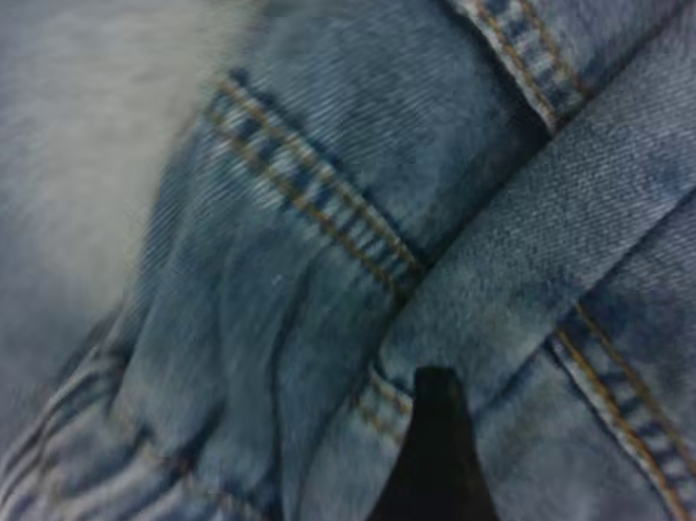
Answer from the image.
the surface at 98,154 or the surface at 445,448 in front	the surface at 445,448
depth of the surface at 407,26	157 mm
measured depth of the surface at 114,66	161 mm
